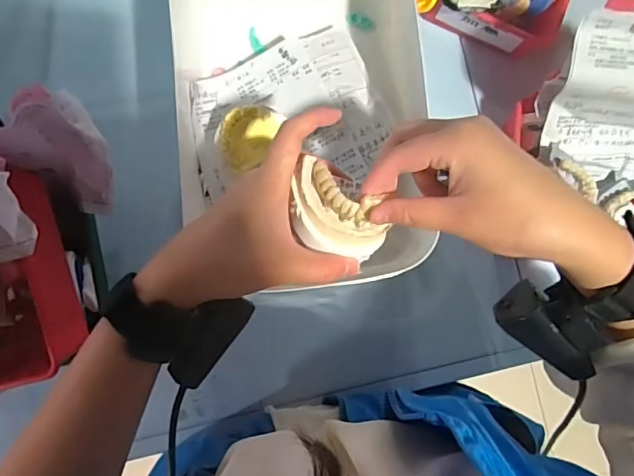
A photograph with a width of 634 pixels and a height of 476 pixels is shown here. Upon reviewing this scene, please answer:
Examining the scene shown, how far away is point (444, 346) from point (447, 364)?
0.83 inches

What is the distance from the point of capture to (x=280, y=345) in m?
0.554

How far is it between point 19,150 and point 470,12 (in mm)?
471

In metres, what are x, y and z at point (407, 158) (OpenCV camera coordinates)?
(0.054, -0.047, 0.297)

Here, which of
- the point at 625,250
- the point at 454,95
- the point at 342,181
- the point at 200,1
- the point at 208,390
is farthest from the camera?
the point at 454,95

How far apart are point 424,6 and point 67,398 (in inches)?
16.68

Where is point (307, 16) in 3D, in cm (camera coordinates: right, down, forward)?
(-1.0, -23.3, 52.7)

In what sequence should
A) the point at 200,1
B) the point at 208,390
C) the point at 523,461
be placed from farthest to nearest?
the point at 208,390, the point at 200,1, the point at 523,461

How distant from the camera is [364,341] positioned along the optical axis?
561 millimetres

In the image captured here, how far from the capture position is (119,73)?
0.568 meters

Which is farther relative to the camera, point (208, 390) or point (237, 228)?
point (208, 390)

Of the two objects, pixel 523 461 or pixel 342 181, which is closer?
pixel 523 461

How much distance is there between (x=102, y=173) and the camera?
1.546ft

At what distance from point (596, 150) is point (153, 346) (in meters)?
0.485

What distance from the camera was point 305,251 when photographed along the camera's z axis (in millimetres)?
318

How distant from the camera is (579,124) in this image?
517 mm

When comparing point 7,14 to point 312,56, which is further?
point 7,14

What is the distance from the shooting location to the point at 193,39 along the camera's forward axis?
470 millimetres

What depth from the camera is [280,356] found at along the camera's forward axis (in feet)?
1.817

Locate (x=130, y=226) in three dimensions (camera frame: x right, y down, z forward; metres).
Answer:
(-0.205, -0.013, 0.554)

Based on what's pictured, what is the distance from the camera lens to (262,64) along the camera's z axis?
0.487m

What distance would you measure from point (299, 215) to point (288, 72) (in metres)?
0.210

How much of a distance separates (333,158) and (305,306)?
0.173 metres
